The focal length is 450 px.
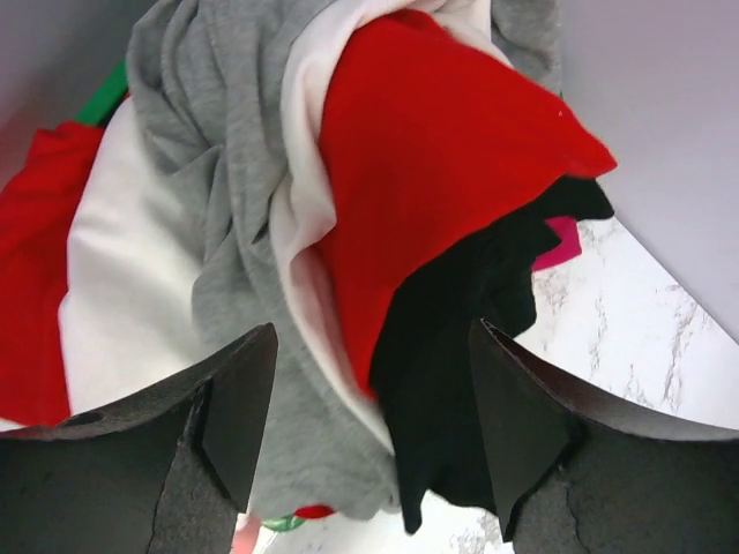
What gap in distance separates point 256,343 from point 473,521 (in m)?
0.354

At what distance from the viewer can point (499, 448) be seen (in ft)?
0.373

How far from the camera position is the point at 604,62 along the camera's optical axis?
0.304m

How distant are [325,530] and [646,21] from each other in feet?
1.366

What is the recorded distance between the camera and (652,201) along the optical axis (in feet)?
1.262

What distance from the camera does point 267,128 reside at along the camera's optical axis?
0.648 feet

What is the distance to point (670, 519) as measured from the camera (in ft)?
0.175

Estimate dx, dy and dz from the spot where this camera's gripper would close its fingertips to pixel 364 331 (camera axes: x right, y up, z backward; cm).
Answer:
(-0.3, -0.4, -4.5)

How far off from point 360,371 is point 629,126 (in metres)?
0.281

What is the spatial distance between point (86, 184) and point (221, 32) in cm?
11.5

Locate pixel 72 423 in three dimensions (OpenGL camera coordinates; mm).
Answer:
(-50, -24, -73)

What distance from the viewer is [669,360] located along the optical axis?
0.451 metres

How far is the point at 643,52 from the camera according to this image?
28.0 cm

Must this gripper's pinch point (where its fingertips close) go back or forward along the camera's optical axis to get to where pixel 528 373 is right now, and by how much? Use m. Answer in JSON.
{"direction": "back", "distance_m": 0.052}

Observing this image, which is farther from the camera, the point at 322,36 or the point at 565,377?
the point at 322,36

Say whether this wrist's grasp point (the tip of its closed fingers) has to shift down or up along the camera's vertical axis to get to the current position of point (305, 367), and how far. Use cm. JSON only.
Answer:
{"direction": "down", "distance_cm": 2.5}

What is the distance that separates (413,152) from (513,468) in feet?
0.391

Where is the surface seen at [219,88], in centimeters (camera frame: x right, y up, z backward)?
(-8.1, 9.9, -23.4)

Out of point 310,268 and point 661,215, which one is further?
point 661,215

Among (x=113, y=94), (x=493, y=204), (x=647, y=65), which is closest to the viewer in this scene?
(x=493, y=204)

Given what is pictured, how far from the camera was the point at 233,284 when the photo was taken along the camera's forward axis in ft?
0.718

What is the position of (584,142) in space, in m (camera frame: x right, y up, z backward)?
(0.098, 0.064, -0.210)

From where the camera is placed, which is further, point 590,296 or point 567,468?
point 590,296

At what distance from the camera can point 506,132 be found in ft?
0.610

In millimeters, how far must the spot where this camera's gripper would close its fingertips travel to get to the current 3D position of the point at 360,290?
41

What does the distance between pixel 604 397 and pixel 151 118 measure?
0.771 ft

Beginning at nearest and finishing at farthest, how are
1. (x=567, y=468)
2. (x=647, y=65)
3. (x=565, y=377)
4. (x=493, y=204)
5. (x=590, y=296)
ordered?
(x=567, y=468) → (x=565, y=377) → (x=493, y=204) → (x=647, y=65) → (x=590, y=296)
